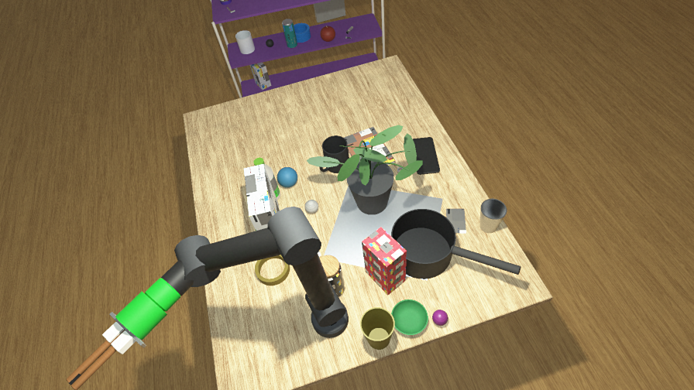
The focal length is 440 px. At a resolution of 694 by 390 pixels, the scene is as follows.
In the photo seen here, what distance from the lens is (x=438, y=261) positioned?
1.130 m

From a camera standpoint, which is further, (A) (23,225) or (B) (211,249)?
(A) (23,225)

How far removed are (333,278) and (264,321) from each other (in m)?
0.236

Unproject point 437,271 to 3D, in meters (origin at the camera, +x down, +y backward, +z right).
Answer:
(0.203, -1.176, 0.240)

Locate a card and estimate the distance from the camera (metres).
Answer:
(457, 219), 1.304 metres

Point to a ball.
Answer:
(440, 317)

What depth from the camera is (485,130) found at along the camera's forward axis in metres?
2.438

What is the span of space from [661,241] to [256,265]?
1789 millimetres

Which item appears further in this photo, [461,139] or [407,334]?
[461,139]

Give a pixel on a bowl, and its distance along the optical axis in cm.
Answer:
[410,316], 114.0 cm

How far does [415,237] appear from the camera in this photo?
1.276 m

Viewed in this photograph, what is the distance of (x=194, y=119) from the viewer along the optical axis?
1671 mm

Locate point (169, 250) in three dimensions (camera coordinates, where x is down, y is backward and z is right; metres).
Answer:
(0.271, -2.164, -0.869)

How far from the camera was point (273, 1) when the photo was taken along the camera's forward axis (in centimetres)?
203.4

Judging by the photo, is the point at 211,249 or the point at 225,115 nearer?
the point at 211,249

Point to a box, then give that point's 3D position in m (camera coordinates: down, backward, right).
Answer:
[384, 260], at (0.157, -1.059, 0.090)

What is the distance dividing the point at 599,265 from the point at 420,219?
3.678ft

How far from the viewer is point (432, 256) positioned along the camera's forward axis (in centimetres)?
123.6

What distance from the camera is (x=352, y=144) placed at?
4.925 ft

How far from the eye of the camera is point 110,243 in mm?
2221

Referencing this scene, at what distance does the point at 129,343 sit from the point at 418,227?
0.795 m
